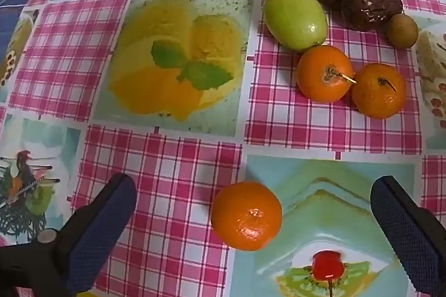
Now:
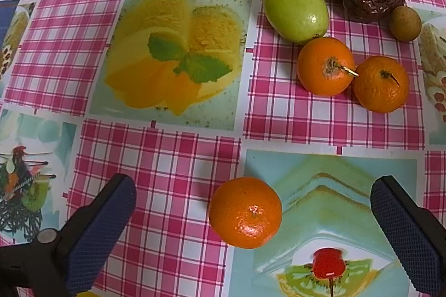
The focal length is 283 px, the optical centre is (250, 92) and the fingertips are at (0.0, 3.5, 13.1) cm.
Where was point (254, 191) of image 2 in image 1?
[255, 195]
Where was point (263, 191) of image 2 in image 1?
[263, 195]
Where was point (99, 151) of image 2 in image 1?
[102, 155]
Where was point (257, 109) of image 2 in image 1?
[258, 115]
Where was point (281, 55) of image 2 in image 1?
[281, 63]
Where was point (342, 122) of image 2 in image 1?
[341, 128]
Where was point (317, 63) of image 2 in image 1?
[316, 70]
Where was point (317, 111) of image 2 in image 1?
[316, 117]
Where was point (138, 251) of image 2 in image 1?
[141, 254]
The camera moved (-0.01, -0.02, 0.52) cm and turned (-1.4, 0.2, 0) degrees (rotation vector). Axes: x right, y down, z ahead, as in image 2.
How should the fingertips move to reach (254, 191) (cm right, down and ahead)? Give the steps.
Same point in image 1: (255, 195)
Lens distortion: small
With the camera's turn undone = (255, 195) rotated by (1.4, -0.2, 0) degrees = (254, 187)
Disparity in y = 187 - 191 = -4 px, too small to triangulate
Depth by eye ~ 13.7 cm
Right of the camera ~ 0.2 cm
Down from the camera ~ 5.0 cm
From the fingertips = (right, down, depth) - fingertips = (0.2, 5.0, 13.7) - (0.0, 3.5, 13.1) = (0.2, 1.5, 0.6) cm
Would the fingertips close on that exact spot? maybe
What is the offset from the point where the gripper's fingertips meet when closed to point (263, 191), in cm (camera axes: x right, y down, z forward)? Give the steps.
Same point in image 1: (263, 195)
Lens distortion: small
With the camera's turn undone = (263, 195) rotated by (1.4, -0.2, 0) degrees = (262, 187)
Disparity in y = 187 - 191 = -4 px, too small to triangulate
Depth by eye ~ 13.9 cm
Right of the camera ~ 0.7 cm
Down from the camera ~ 5.1 cm
From the fingertips = (right, down, depth) - fingertips = (0.7, 5.1, 13.9) - (0.0, 3.5, 13.1) = (0.7, 1.6, 0.8) cm
Would the fingertips close on that exact spot? maybe
